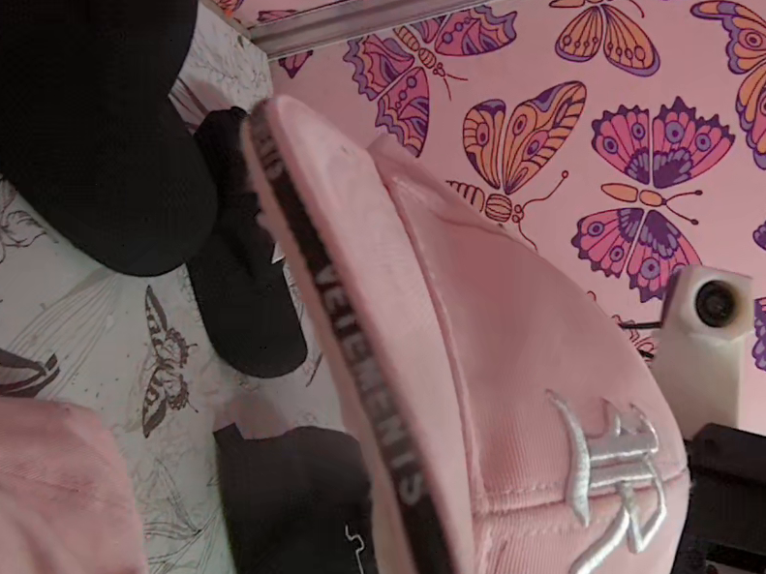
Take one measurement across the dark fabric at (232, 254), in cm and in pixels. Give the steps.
Physical size: about 19.0 cm
Opposite edges: (198, 128), (265, 376)
Size in the image = sqrt((265 - 198)^2 + (376 - 128)^2) = 257 px
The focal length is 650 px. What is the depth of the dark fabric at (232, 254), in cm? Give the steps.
Distance from the camera = focal length * physical size / size in the image = 650 * 19.0 / 257 = 48.1 cm
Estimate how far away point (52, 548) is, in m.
0.234
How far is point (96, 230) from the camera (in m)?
0.351
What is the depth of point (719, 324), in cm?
31.2
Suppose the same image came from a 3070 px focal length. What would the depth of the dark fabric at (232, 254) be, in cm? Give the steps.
Distance from the camera = focal length * physical size / size in the image = 3070 * 19.0 / 257 = 227.0 cm
